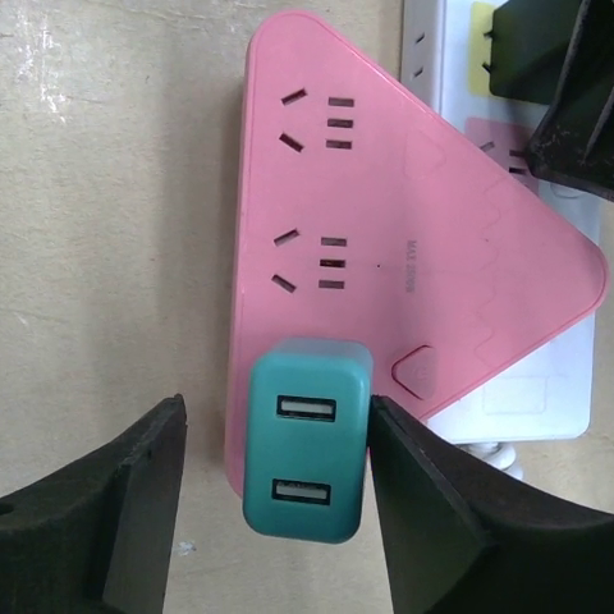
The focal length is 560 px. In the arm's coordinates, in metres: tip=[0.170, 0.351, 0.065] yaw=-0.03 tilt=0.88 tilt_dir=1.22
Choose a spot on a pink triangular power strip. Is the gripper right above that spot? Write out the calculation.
Pink triangular power strip: pixel (407, 256)
Spot straight below the gripper: (277, 413)
Offset right in the picture ≈ 0.039 m
Offset up in the picture ≈ 0.043 m
Picture right, in the arm's axes = (cos(yaw), sin(yaw)) = (cos(-0.03), sin(-0.03)) = (1.000, -0.030)
Picture up, in the arm's axes = (-sin(yaw), cos(yaw)) = (0.030, 1.000)
Move = offset right * picture right + offset up * picture up = 0.039 * (1.000, -0.030) + 0.043 * (0.030, 1.000) = (0.040, 0.042) m
New position = tip + move = (0.170, 0.351) + (0.040, 0.042) = (0.210, 0.393) m
Length of the move = sqrt(0.040^2 + 0.042^2) = 0.058 m
Lined up (within 0.02 m)? 0.058 >= 0.02, so no
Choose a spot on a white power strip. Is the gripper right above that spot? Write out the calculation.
White power strip: pixel (527, 406)
Spot straight below the gripper: (277, 413)
Offset right in the picture ≈ 0.110 m
Offset up in the picture ≈ -0.009 m
Picture right, in the arm's axes = (cos(yaw), sin(yaw)) = (cos(-0.03), sin(-0.03)) = (1.000, -0.030)
Picture up, in the arm's axes = (-sin(yaw), cos(yaw)) = (0.030, 1.000)
Move = offset right * picture right + offset up * picture up = 0.110 * (1.000, -0.030) + (-0.009) * (0.030, 1.000) = (0.110, -0.012) m
New position = tip + move = (0.170, 0.351) + (0.110, -0.012) = (0.280, 0.339) m
Length of the move = sqrt(0.110^2 + (-0.012)^2) = 0.111 m
Lined up (within 0.02 m)? 0.111 >= 0.02, so no
